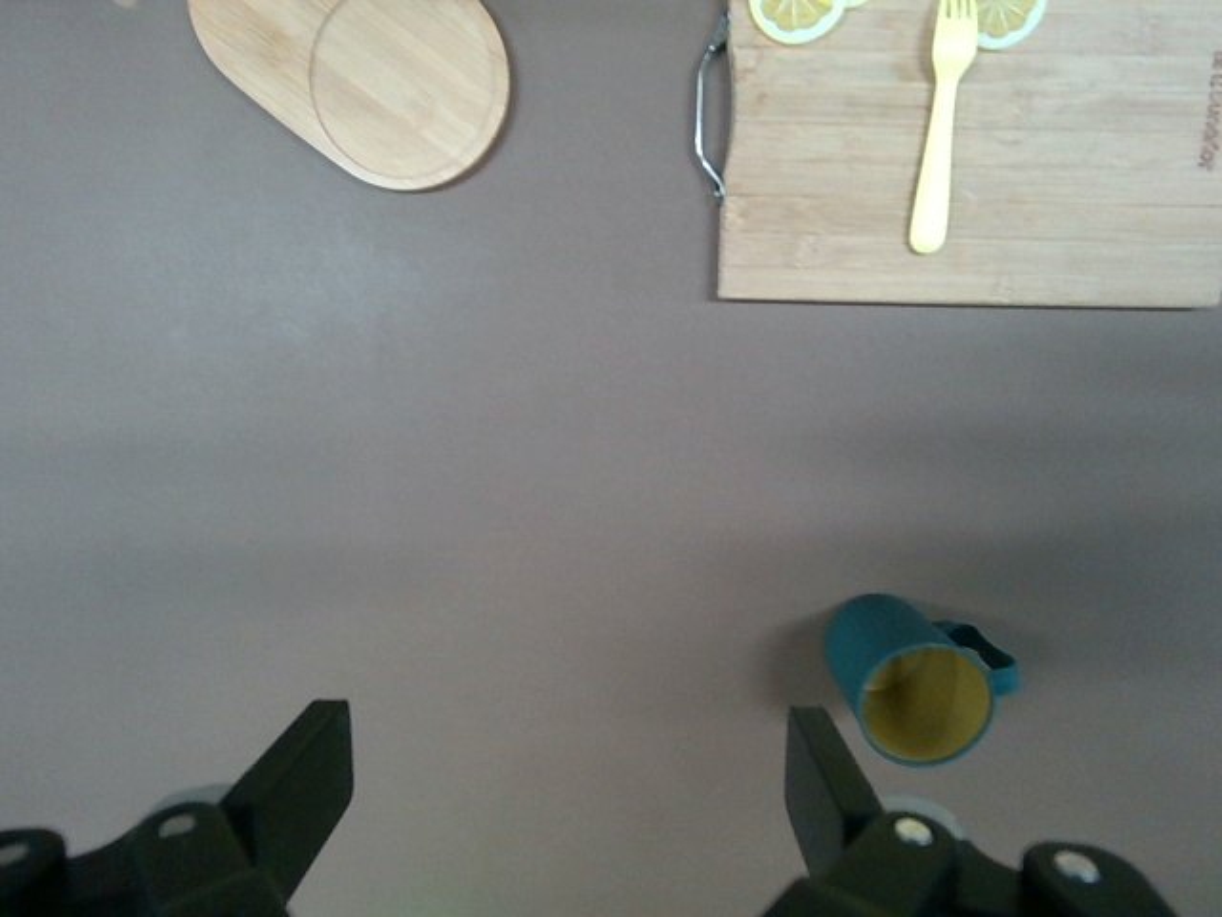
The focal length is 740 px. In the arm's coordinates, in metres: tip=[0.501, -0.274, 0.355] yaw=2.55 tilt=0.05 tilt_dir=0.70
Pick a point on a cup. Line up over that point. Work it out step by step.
Cup: pixel (923, 682)
Where the gripper would land: (609, 486)
Error right in the picture ≈ 0.219 m
Error up in the picture ≈ -0.140 m
Picture right, in the arm's axes = (cos(yaw), sin(yaw)) = (cos(2.55), sin(2.55)) = (-0.830, 0.558)
Picture up, in the arm's axes = (-sin(yaw), cos(yaw)) = (-0.558, -0.830)
Move = error right × picture right + error up × picture up = 0.219 × (-0.830, 0.558) + (-0.140) × (-0.558, -0.830) = (-0.104, 0.238) m
New position = tip + move = (0.501, -0.274) + (-0.104, 0.238) = (0.397, -0.036) m
Distance to move = √((-0.104)² + 0.238²) = 0.260 m
Lined up before moving (within 0.02 m)? 0.260 ≥ 0.02, so no
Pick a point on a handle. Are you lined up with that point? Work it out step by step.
Handle: pixel (930, 209)
Where the gripper would land: (609, 486)
Error right in the picture ≈ 0.208 m
Error up in the picture ≈ 0.180 m
Picture right, in the arm's axes = (cos(yaw), sin(yaw)) = (cos(2.55), sin(2.55)) = (-0.830, 0.558)
Picture up, in the arm's axes = (-sin(yaw), cos(yaw)) = (-0.558, -0.830)
Move = error right × picture right + error up × picture up = 0.208 × (-0.830, 0.558) + 0.180 × (-0.558, -0.830) = (-0.273, -0.033) m
New position = tip + move = (0.501, -0.274) + (-0.273, -0.033) = (0.228, -0.307) m
Distance to move = √((-0.273)² + (-0.033)²) = 0.275 m
Lined up (within 0.02 m)? 0.275 ≥ 0.02, so no
